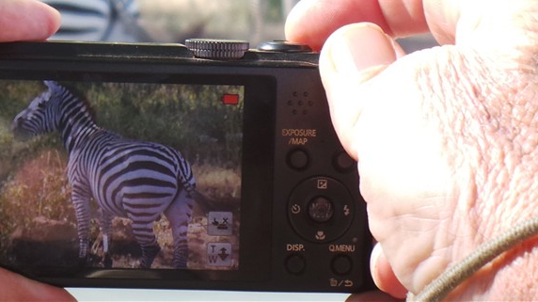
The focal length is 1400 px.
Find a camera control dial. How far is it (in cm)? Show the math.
Location: (216, 48)
Endpoints: (183, 44), (246, 49)
Span in the image = √((246 - 183)² + (49 - 44)²) = 63 px
Actual span ≈ 1.5 cm
Distance from the camera = focal length · actual span / span in the image = 1400 · 1.5 / 63 = 33.3 cm
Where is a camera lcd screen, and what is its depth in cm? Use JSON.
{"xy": [119, 179], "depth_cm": 33.3}
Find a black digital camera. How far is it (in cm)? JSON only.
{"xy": [155, 167], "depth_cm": 34.0}
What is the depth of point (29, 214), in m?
0.34
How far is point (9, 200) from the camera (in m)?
0.34
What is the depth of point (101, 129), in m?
0.34
